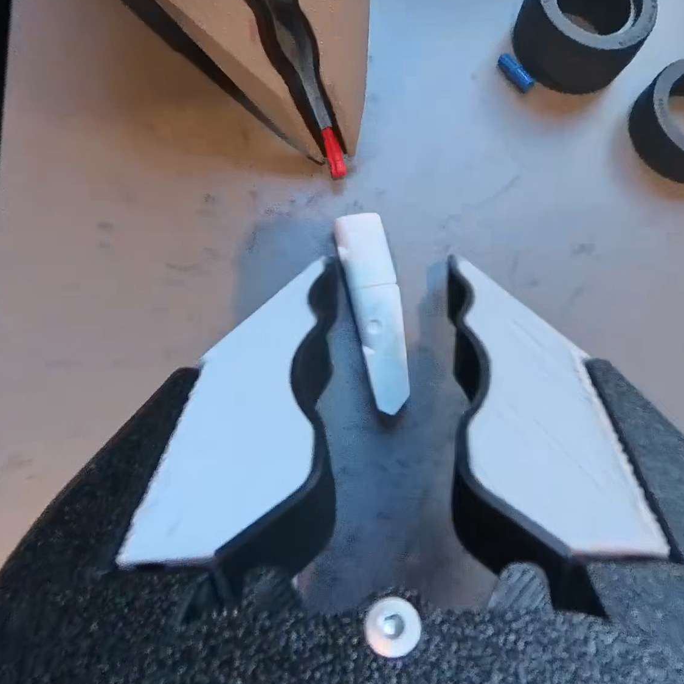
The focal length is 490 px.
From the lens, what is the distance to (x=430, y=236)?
0.515ft

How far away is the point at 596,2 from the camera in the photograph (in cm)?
16.0

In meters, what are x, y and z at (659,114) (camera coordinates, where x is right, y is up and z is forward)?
(0.106, 0.076, 0.147)

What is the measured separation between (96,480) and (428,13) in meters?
0.182

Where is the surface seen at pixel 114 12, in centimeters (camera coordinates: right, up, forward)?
(-7.6, 11.3, 17.1)

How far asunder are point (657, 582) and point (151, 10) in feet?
0.690

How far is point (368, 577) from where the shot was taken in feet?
0.465

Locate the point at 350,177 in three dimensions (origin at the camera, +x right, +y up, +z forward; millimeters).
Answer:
(4, 55, 161)

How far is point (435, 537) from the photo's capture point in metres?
0.143

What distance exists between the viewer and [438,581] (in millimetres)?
141

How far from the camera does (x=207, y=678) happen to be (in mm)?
52

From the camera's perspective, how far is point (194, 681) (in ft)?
0.169

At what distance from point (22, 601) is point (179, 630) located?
2.2cm

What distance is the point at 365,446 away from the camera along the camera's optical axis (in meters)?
0.147

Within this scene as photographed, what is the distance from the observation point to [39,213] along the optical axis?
16.0 cm
